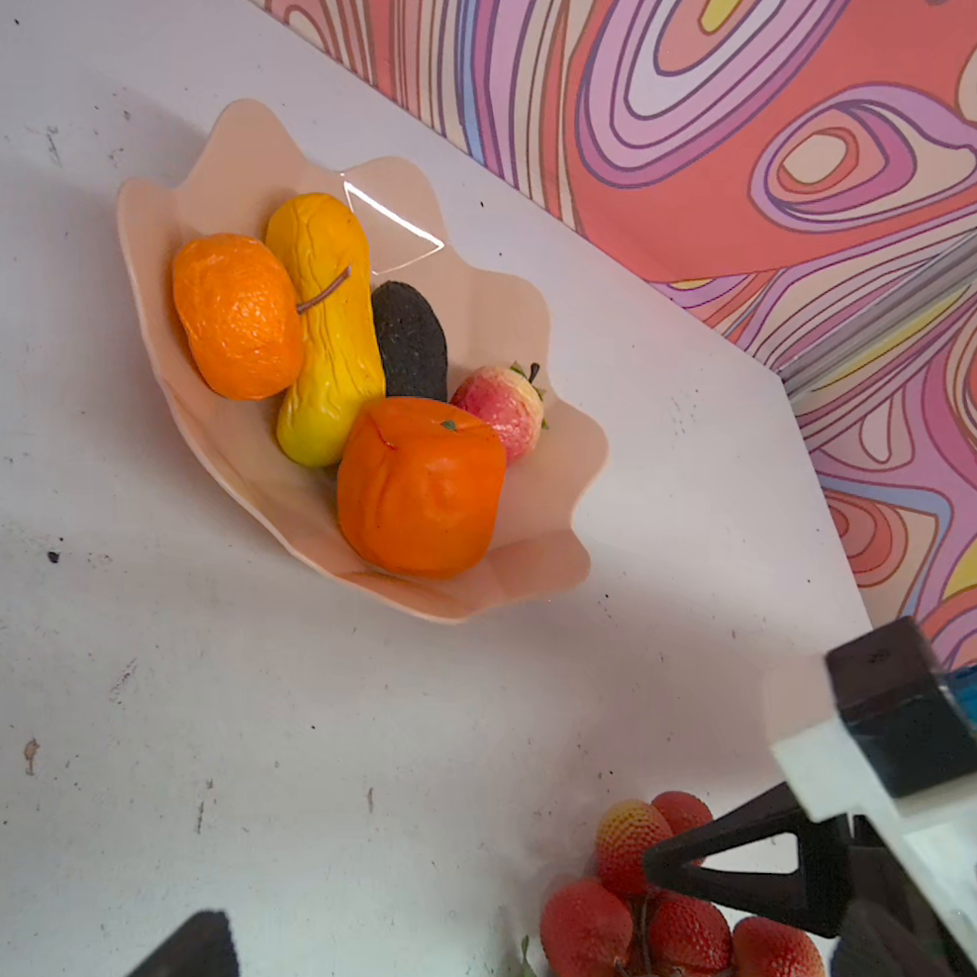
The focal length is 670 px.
To grasp the large orange seen at x=233, y=289, what opening width is needed (cm)? -> about 4.4cm
Estimate depth: the large orange seen at x=233, y=289. (in cm) -> about 25.5cm
Estimate depth: the yellow elongated fruit seen at x=318, y=240. (in cm) -> about 30.2cm
So how far is the large orange seen at x=233, y=289 from the yellow elongated fruit seen at x=318, y=240 (cm)? -> about 6.4cm
